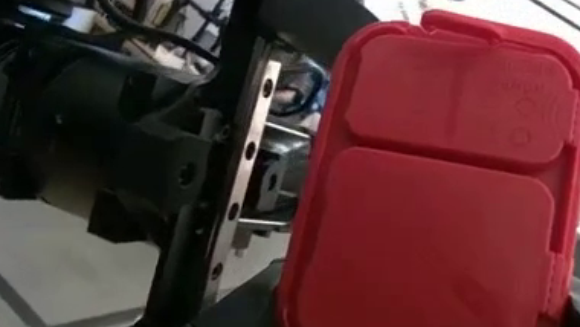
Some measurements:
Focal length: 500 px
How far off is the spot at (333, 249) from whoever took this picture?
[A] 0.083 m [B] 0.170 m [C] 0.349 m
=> A
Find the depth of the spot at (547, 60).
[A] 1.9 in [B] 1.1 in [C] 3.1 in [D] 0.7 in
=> C
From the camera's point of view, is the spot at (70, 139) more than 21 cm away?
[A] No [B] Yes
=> A
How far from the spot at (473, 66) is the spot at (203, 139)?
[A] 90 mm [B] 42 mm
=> A
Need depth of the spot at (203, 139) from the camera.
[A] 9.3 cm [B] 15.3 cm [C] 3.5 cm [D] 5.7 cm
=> B
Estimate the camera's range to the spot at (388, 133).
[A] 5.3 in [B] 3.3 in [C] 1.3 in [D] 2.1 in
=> B
